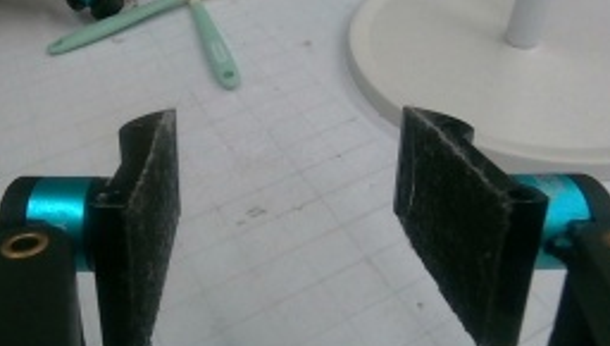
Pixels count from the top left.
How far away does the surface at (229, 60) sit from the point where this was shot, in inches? ~12.7 inches
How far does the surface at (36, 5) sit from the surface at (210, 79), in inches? ~7.5 inches
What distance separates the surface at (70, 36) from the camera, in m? ~0.344 metres
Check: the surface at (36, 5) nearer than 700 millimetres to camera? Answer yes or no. Yes
